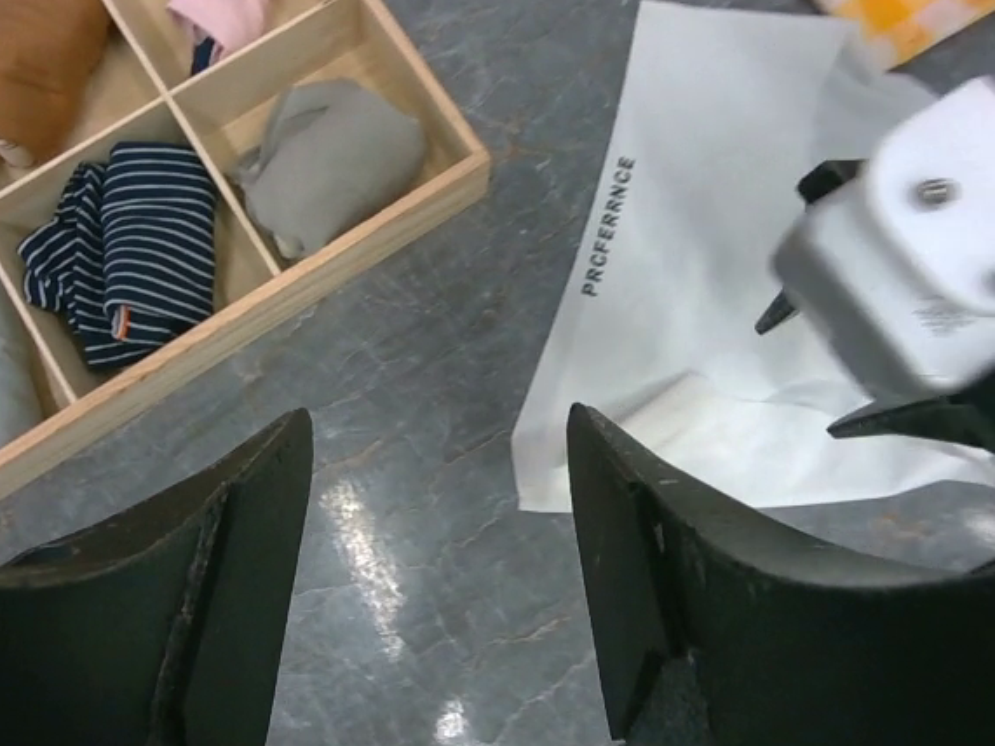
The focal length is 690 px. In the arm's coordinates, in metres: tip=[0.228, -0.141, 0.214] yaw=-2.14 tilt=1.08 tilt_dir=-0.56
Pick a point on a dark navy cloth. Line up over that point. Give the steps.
Dark navy cloth: at (121, 260)
Spot straight below the gripper: (455, 455)
Error right in the picture ≈ -0.147 m
Error up in the picture ≈ 0.084 m
Picture right, in the arm's axes = (cos(yaw), sin(yaw)) = (cos(-2.14), sin(-2.14)) = (-0.539, -0.842)
Picture up, in the arm's axes = (-sin(yaw), cos(yaw)) = (0.842, -0.539)
Move = error right × picture right + error up × picture up = -0.147 × (-0.539, -0.842) + 0.084 × (0.842, -0.539) = (0.150, 0.078) m
New position = tip + move = (0.228, -0.141) + (0.150, 0.078) = (0.378, -0.063) m
Distance to move = √(0.150² + 0.078²) = 0.169 m
Already lined up (within 0.02 m)? 0.169 ≥ 0.02, so no
